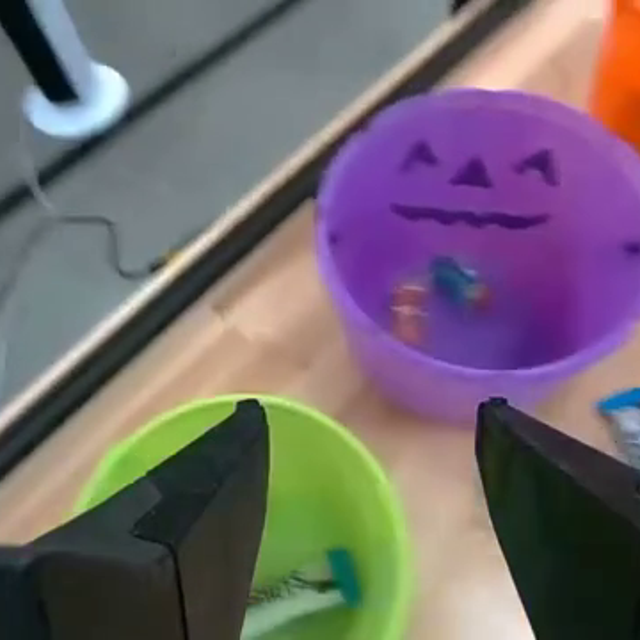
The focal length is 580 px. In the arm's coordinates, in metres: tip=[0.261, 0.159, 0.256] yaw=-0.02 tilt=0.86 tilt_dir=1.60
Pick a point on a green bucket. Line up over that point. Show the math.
Green bucket: pixel (285, 536)
Going straight down, the gripper lands at: (366, 561)
Offset right in the picture ~ -0.045 m
Offset up in the picture ~ 0.019 m
Picture right, in the arm's axes = (cos(yaw), sin(yaw)) = (cos(-0.02), sin(-0.02)) = (1.000, -0.020)
Picture up, in the arm's axes = (-sin(yaw), cos(yaw)) = (0.020, 1.000)
Move = offset right * picture right + offset up * picture up = -0.045 * (1.000, -0.020) + 0.019 * (0.020, 1.000) = (-0.045, 0.020) m
Goal = tip + move = (0.261, 0.159) + (-0.045, 0.020) = (0.216, 0.179) m
Length of the move = sqrt((-0.045)**2 + 0.020**2) = 0.049 m
Lined up before the move (within 0.02 m)? 0.049 >= 0.02, so no
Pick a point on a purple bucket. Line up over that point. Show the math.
Purple bucket: pixel (496, 251)
Going straight down, the gripper lands at: (366, 561)
Offset right in the picture ~ 0.100 m
Offset up in the picture ~ 0.208 m
Picture right, in the arm's axes = (cos(yaw), sin(yaw)) = (cos(-0.02), sin(-0.02)) = (1.000, -0.020)
Picture up, in the arm's axes = (-sin(yaw), cos(yaw)) = (0.020, 1.000)
Move = offset right * picture right + offset up * picture up = 0.100 * (1.000, -0.020) + 0.208 * (0.020, 1.000) = (0.104, 0.206) m
Goal = tip + move = (0.261, 0.159) + (0.104, 0.206) = (0.365, 0.365) m
Length of the move = sqrt(0.104**2 + 0.206**2) = 0.231 m
Lined up before the move (within 0.02 m)? 0.231 >= 0.02, so no
